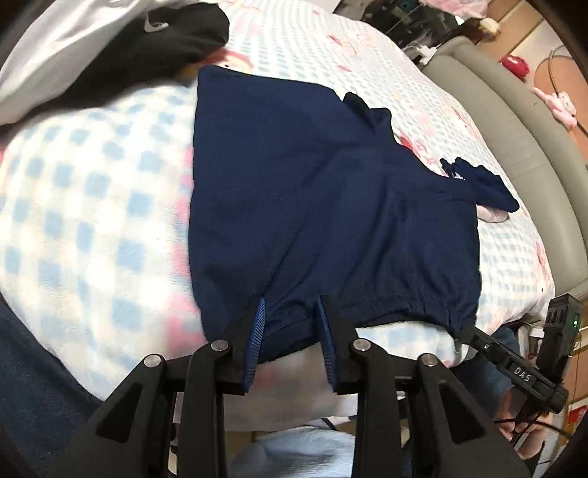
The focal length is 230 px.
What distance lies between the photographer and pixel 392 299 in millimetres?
152

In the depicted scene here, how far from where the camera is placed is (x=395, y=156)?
0.233 metres

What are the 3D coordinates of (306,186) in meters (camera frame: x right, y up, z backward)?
(0.013, 0.041, -0.157)

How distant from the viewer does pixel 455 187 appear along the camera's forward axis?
0.259 meters

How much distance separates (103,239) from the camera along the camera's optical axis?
0.086 m

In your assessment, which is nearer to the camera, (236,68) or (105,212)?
(105,212)

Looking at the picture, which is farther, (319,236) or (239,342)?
(319,236)

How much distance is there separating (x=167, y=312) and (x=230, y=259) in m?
0.043

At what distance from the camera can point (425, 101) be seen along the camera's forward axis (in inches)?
20.94

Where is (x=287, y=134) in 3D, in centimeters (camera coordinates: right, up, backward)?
(-0.1, 9.0, -17.0)

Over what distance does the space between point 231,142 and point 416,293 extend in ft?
0.614

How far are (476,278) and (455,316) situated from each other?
2.77 inches

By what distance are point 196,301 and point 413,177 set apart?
25.2 cm

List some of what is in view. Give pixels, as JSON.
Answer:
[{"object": "checked bed blanket", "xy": [91, 203]}]

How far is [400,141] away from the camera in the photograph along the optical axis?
0.301 metres

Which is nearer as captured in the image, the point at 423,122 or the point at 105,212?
the point at 105,212

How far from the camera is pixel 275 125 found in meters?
0.169

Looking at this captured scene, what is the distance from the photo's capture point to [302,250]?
0.136 m
